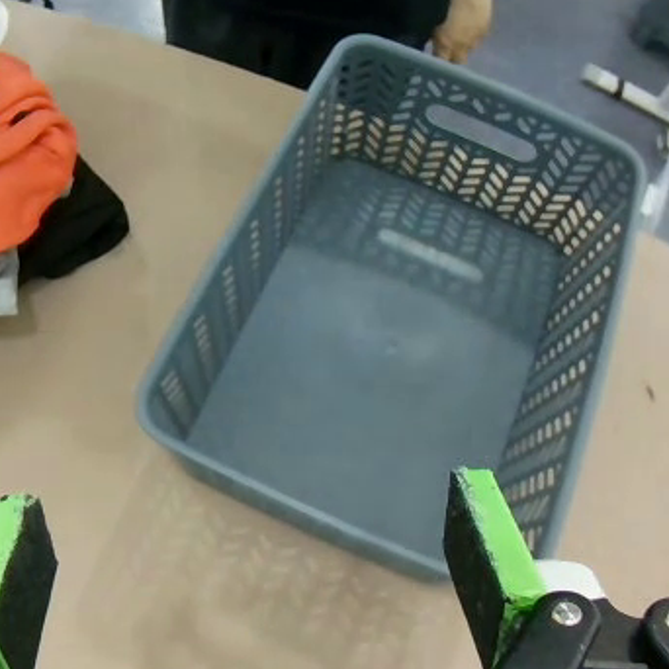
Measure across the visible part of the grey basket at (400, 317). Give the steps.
Physical span ≈ 22.1 cm
Edges: (231, 230), (597, 394)
Span in pixels = √((597 - 231)² + (394 - 230)²) = 401 px
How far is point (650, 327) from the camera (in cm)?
51.5
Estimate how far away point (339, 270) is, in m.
0.516
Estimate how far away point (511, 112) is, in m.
0.450
